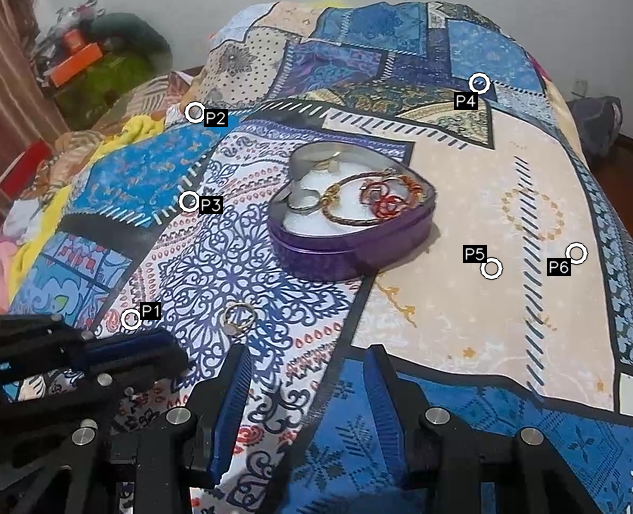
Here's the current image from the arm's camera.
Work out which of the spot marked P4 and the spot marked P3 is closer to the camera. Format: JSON {"answer": "spot marked P3"}
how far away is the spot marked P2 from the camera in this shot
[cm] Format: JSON {"answer_cm": 57.1}
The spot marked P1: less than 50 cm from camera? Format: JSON {"answer": true}
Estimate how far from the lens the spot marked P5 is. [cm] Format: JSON {"answer_cm": 18.0}
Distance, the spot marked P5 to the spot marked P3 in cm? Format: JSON {"answer_cm": 23.6}
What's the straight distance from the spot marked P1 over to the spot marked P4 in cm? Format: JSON {"answer_cm": 63.2}
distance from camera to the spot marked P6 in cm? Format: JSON {"answer_cm": 17.8}
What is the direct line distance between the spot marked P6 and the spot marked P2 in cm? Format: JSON {"answer_cm": 64.2}
